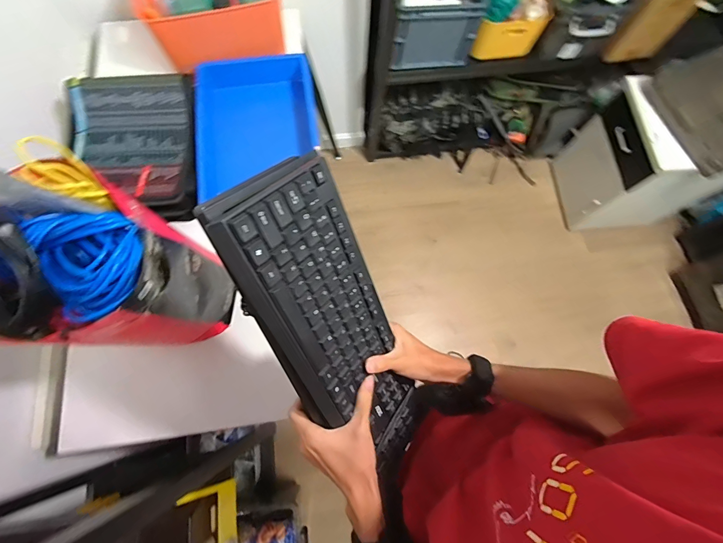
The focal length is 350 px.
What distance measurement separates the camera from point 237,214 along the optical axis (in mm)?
285

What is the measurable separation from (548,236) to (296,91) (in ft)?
4.614

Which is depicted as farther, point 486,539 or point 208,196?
point 208,196

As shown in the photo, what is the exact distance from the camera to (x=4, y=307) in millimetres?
487

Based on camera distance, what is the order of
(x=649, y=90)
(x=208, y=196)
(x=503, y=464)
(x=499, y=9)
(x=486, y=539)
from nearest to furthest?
(x=486, y=539) → (x=503, y=464) → (x=208, y=196) → (x=499, y=9) → (x=649, y=90)

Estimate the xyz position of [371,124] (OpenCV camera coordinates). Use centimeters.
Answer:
(4.5, -67.2, 159.1)

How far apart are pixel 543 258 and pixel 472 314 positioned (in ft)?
1.576

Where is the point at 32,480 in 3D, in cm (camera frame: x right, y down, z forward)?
(-71.6, 45.6, 75.6)

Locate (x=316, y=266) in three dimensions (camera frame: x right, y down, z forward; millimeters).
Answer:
(-45, -5, 348)

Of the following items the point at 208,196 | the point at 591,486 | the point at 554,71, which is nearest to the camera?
the point at 591,486

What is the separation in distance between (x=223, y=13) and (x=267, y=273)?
0.876 metres

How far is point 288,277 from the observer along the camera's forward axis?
0.324 m

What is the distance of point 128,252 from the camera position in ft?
1.441

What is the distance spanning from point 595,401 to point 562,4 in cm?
134.7

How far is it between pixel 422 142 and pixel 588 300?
111.3 centimetres

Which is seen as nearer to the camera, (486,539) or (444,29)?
(486,539)

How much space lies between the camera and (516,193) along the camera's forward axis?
1772mm

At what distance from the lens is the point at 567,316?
169.5cm

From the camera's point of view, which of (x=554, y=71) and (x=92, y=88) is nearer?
(x=92, y=88)

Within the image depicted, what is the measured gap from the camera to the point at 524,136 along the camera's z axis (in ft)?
5.590

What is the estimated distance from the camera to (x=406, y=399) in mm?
505

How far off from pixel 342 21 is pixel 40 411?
136.4 centimetres

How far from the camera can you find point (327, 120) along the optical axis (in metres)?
1.517
